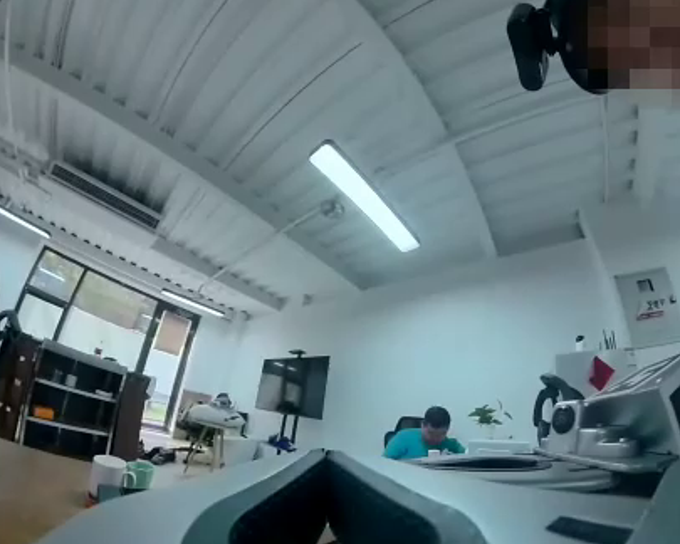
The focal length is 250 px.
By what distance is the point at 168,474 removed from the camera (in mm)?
1940

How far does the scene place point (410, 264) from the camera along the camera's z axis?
9.987 ft

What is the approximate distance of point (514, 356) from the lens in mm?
1864

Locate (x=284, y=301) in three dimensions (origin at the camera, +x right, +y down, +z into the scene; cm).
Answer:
(-101.2, 52.3, 452.7)

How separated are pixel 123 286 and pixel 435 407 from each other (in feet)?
18.065

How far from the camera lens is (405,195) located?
2.233m

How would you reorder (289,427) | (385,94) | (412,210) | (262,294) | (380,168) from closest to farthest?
(385,94) → (380,168) → (412,210) → (289,427) → (262,294)

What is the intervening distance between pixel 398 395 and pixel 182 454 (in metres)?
3.344

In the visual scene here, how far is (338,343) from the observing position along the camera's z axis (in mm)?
3216

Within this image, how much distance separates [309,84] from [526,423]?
2.936 m

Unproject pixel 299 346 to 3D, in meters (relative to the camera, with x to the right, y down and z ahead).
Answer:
(-0.608, 1.113, 3.641)

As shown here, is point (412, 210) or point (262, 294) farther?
point (262, 294)

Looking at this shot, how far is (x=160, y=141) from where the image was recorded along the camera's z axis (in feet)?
5.874

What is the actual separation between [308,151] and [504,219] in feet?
6.189

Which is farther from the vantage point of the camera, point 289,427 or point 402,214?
point 289,427

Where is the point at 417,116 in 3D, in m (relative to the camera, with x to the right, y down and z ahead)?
(0.527, -1.089, 1.633)

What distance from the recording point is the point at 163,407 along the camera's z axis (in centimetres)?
391.0

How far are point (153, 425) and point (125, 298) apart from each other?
8.366 ft

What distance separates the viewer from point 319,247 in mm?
2962

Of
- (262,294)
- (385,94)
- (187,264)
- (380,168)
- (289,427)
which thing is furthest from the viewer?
(262,294)

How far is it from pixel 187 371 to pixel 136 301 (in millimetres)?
1741

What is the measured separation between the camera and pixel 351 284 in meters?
3.273

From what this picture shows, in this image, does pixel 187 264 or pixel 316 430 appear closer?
pixel 316 430
